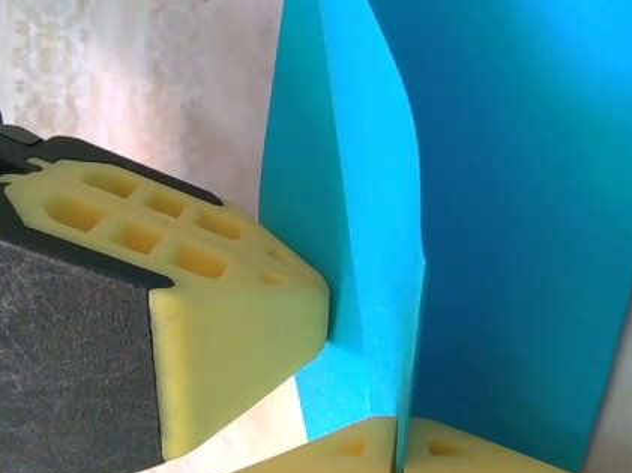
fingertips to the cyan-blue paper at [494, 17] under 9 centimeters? yes
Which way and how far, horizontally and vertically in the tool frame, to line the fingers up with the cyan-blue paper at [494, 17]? 1.4 centimeters right, then 6.2 centimeters up
